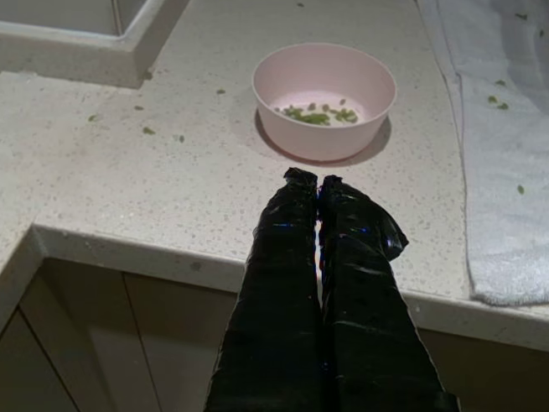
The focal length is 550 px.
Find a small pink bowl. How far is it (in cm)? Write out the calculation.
Pixel: (313, 72)
Opposite edges: (258, 101), (393, 101)
Span in the image = 393 − 258 = 135 px
Physical span ≈ 11.5 cm
Depth = focal length × physical span ÷ span in the image = 550 × 11.5 ÷ 135 = 46.9 cm
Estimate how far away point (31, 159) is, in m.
0.45
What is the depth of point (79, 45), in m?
0.48
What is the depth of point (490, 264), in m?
0.38
